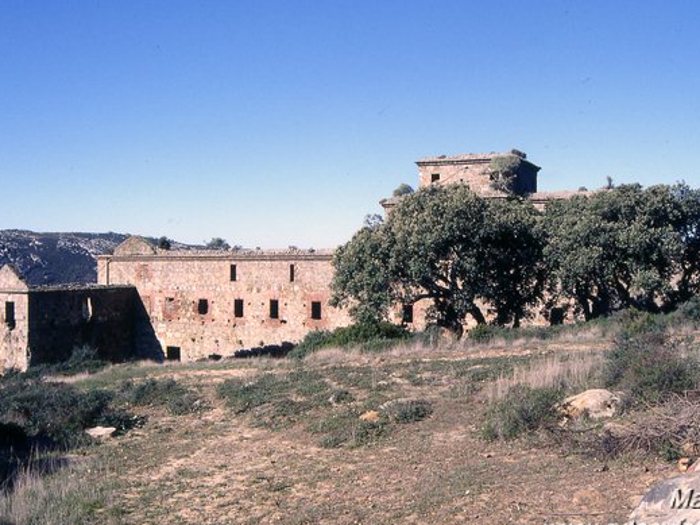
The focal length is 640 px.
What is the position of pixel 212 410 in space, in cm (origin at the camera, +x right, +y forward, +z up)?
(-294, 1374, -318)

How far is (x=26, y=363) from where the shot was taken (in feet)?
93.7

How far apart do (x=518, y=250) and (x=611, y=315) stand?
4257mm

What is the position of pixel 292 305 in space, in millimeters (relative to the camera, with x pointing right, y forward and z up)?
(-2833, 31319, -2119)

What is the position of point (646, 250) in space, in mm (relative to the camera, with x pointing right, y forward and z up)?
(10542, 22291, 430)

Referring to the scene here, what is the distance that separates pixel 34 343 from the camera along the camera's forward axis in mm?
28852

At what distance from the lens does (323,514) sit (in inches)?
286

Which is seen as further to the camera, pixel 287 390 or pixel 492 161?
pixel 492 161

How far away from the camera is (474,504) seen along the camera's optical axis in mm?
6910

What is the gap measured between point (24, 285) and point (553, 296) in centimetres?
2287

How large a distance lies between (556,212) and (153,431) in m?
18.5

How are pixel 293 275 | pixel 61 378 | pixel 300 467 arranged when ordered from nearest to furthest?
pixel 300 467 → pixel 61 378 → pixel 293 275

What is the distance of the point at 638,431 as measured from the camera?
776cm

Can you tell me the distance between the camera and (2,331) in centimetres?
2911

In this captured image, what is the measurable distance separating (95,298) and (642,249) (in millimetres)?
25337

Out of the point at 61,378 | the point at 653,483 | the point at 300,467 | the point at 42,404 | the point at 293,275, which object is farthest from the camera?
the point at 293,275

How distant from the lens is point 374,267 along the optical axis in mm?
23279

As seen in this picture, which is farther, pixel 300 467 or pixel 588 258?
pixel 588 258

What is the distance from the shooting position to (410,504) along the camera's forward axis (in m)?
7.22

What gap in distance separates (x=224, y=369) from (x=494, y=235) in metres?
11.1

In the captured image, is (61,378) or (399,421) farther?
(61,378)

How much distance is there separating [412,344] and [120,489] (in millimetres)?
11839

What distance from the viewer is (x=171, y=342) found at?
34184 mm
